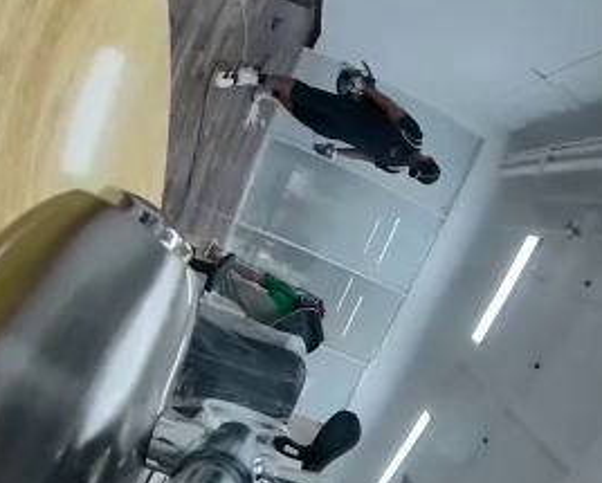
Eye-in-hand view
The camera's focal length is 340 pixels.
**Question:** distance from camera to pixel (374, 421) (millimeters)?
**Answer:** 4223 mm

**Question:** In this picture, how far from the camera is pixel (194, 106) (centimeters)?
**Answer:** 199.3 cm

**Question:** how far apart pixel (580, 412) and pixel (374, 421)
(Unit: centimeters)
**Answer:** 274.7 cm

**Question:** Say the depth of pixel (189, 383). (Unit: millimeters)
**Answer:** 872 mm

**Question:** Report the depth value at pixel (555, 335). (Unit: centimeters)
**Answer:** 304.5 cm

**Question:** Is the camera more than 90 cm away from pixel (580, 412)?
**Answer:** Yes

